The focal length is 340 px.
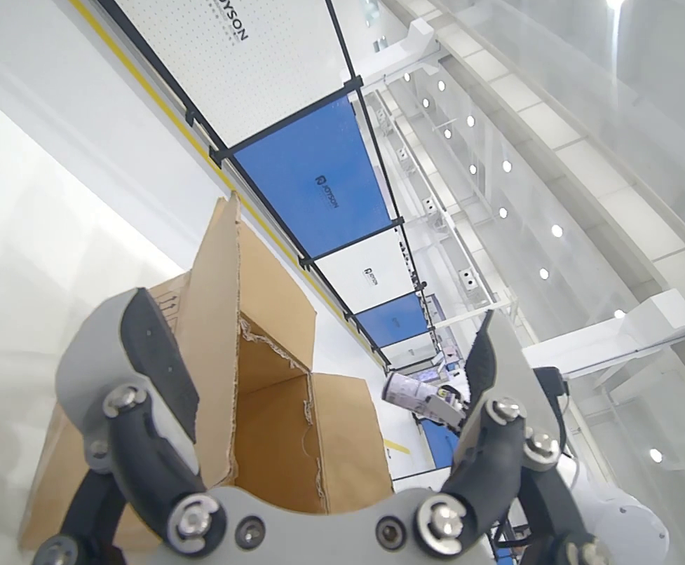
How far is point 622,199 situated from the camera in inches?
179.84

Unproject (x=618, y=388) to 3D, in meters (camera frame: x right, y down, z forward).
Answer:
(4.494, 1.734, 5.443)

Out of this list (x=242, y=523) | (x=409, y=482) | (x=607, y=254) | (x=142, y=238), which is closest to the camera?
(x=242, y=523)

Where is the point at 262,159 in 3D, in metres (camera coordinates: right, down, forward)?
(-0.613, -0.947, 2.570)

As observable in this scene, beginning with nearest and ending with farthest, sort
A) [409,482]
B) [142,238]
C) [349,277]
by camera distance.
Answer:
[142,238] → [409,482] → [349,277]

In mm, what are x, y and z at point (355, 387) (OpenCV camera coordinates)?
(24, 196, 615)

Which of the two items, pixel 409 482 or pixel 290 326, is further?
pixel 409 482

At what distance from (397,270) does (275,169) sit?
6.627 feet

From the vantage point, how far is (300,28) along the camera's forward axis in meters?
1.963

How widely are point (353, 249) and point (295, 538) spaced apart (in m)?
3.621

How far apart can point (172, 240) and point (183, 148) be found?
2.665 feet

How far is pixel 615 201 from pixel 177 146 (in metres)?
5.335

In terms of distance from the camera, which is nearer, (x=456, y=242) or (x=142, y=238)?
(x=142, y=238)

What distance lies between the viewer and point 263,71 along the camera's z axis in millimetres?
2093

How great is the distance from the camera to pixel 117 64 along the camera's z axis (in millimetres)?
1766

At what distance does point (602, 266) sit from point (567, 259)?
1.722 ft

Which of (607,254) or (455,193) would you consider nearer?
(607,254)

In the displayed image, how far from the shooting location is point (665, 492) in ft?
15.064

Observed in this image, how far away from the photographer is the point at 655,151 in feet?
13.513

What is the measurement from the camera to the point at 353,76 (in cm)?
224.1

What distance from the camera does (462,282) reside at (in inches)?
261.06

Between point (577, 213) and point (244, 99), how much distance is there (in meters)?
5.154

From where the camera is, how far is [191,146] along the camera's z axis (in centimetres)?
222.5
